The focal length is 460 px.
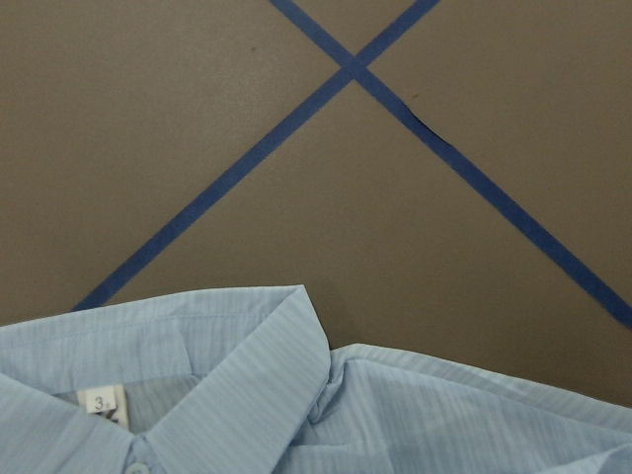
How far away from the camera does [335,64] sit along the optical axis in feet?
0.872

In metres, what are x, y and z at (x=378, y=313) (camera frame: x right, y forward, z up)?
(0.031, 0.233, -0.040)

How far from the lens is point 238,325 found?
0.768 ft

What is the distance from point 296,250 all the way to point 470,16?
0.170m

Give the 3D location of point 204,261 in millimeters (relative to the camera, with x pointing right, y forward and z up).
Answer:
(-60, 246, -14)

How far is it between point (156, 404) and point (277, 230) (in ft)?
0.353

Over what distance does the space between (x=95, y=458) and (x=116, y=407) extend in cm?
2.6

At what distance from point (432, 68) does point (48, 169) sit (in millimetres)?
228

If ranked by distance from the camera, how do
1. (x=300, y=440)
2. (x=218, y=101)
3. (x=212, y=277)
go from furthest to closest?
(x=218, y=101), (x=212, y=277), (x=300, y=440)

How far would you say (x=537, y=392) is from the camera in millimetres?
216

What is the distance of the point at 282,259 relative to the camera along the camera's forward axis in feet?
0.798

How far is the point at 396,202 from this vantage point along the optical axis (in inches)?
9.63

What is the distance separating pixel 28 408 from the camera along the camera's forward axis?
231 mm

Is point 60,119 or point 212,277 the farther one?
point 60,119

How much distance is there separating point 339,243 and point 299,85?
3.80 inches

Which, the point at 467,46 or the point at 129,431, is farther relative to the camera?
the point at 467,46

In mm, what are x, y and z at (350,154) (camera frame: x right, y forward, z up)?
(18, 253, 45)

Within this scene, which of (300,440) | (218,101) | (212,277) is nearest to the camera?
(300,440)

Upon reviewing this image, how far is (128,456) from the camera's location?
0.737 feet

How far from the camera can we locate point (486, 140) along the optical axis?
248mm

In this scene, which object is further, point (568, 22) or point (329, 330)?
point (568, 22)

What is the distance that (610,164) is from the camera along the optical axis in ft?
0.787

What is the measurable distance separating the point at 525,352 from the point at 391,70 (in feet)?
0.550
